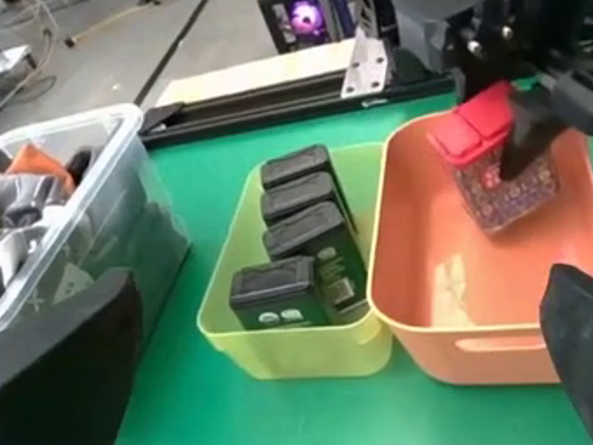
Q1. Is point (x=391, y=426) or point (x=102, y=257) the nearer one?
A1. point (x=391, y=426)

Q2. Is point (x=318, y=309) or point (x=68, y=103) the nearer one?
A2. point (x=318, y=309)

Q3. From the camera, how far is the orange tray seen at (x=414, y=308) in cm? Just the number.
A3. 40.4

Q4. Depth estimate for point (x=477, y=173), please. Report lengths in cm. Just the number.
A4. 38.4

